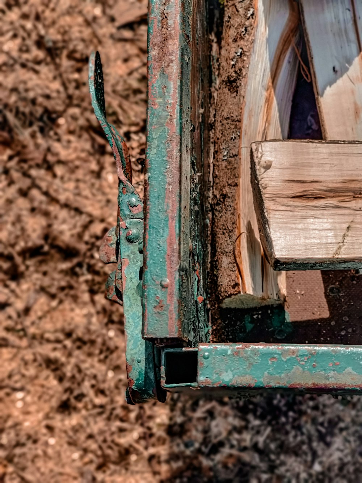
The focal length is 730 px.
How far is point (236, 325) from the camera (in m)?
0.719
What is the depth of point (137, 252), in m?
0.626
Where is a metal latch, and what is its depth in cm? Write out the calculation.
Pixel: (125, 254)
Edges: (98, 54), (144, 399)
Apparent span = √((144 − 98)² + (399 − 54)²) = 348 px
Real span ≈ 30.0 cm
Distance from the camera = focal length × real span / apparent span = 730 × 30.0 / 348 = 62.9 cm
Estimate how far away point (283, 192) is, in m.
0.624
